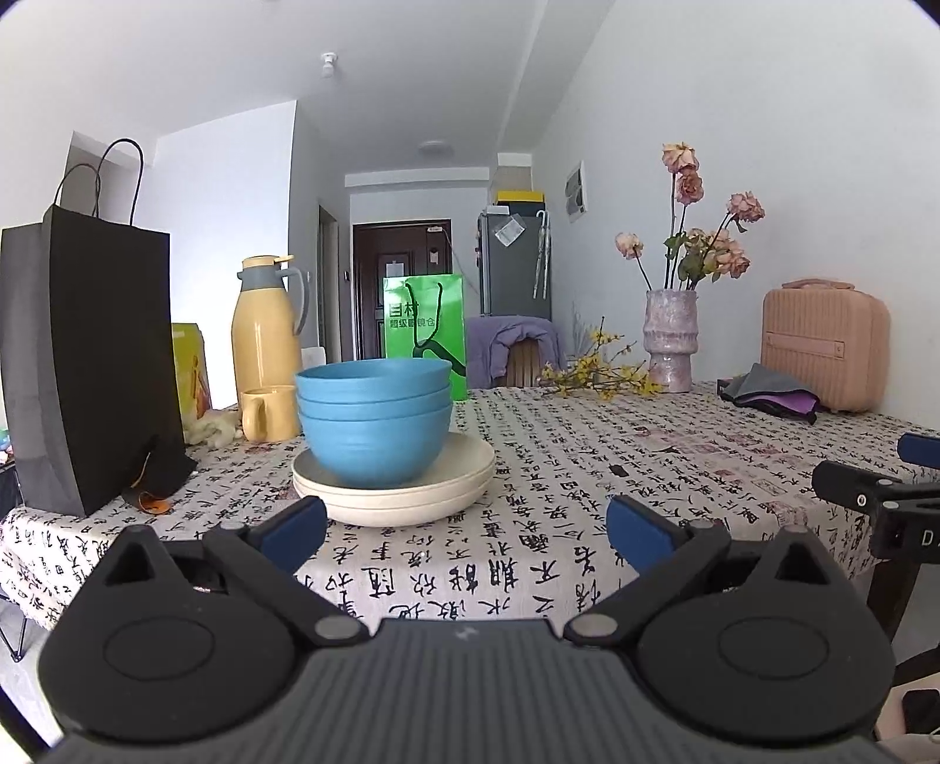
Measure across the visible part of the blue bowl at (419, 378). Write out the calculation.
Physical size ≈ 13.4 cm
Opposite edges: (297, 387), (449, 373)
Apparent size = √((449 - 297)² + (387 - 373)²) = 153 px
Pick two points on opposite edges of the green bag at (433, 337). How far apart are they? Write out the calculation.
Physical size ≈ 17.3 cm
Opposite edges: (384, 340), (464, 336)
Apparent size = √((464 - 384)² + (340 - 336)²) = 80 px
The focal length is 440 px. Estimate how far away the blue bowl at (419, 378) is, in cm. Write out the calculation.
Distance from the camera = focal length · physical size / apparent size = 440 · 13.4 / 153 = 38.5 cm
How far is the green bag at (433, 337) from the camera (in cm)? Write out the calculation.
Distance from the camera = focal length · physical size / apparent size = 440 · 17.3 / 80 = 95.2 cm
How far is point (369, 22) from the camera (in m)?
1.83
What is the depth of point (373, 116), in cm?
313.7
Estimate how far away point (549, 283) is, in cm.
348.9
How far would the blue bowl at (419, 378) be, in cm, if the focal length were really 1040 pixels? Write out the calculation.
Distance from the camera = focal length · physical size / apparent size = 1040 · 13.4 / 153 = 91.1 cm
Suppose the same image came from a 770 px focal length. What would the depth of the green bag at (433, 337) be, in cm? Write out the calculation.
Distance from the camera = focal length · physical size / apparent size = 770 · 17.3 / 80 = 166.5 cm
